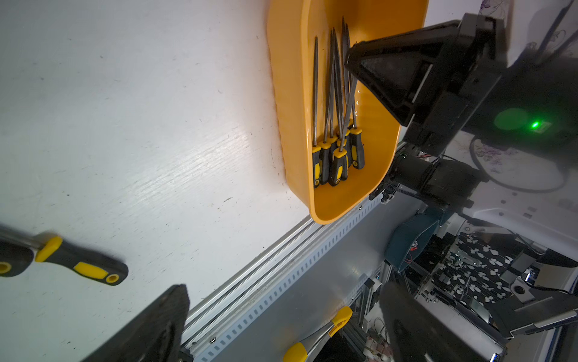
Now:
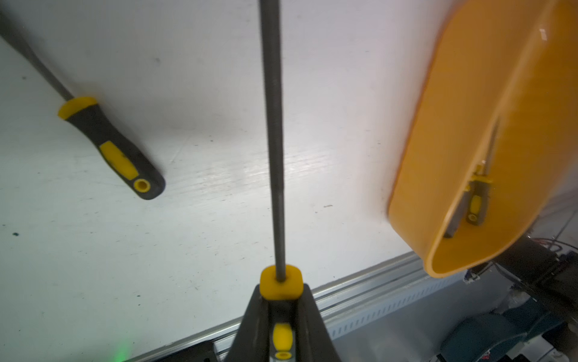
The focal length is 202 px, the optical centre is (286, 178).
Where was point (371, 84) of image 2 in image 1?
[217, 89]
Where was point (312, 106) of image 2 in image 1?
[164, 128]
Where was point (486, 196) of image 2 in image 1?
[359, 144]
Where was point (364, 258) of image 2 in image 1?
[285, 223]
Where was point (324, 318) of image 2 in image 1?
[268, 280]
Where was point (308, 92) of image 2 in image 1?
[152, 118]
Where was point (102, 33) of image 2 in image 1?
out of view
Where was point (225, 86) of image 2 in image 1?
[53, 145]
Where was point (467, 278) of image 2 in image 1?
[384, 200]
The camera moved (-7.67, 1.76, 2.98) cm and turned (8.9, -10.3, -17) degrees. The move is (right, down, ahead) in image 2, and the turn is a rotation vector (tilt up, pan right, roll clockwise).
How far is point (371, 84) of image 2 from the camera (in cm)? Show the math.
Same point in image 1: (217, 89)
Lens distortion: small, but non-square pixels can throw off triangulation
Estimated depth ≈ 16.4 cm
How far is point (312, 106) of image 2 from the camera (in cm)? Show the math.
Same point in image 1: (164, 128)
Lens distortion: small
Corrected for the turn = (164, 128) rotated by (-8.9, 10.3, 17) degrees = (225, 138)
Parallax in x = 225 - 312 = -87 px
Pixels from centre = 225 - 286 = -61 px
Depth = (focal length · move right - pixels from centre · move ahead) / parallax = (202 · (-7.67) - (-61) · 2.98) / (-87) = (-1549.34 - (-181.78)) / (-87) = -1367.56 / (-87) = 15.7 cm
